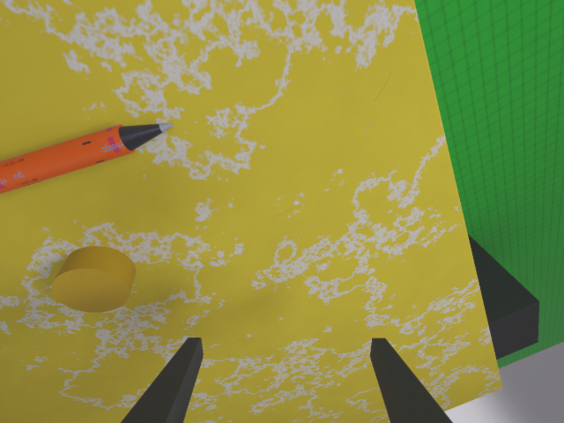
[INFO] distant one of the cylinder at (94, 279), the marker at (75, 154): The cylinder
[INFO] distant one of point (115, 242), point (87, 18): Point (115, 242)
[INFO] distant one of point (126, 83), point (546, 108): Point (546, 108)
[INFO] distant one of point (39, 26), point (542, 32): Point (542, 32)
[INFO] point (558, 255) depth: 207.2 cm
